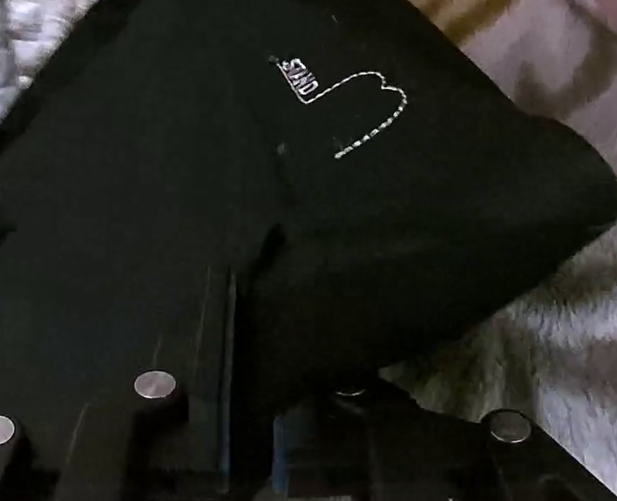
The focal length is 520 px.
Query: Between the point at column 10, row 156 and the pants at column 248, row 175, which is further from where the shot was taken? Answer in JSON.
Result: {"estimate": "point at column 10, row 156"}
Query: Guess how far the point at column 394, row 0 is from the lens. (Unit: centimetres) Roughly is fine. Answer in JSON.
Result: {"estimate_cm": 18}
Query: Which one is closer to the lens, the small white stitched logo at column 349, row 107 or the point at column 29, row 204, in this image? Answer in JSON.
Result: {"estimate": "small white stitched logo at column 349, row 107"}
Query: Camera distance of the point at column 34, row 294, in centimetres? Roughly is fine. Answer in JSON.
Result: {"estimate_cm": 22}
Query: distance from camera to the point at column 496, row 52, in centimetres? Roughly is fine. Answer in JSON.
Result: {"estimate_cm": 16}
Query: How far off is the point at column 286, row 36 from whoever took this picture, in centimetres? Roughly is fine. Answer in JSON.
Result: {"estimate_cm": 19}
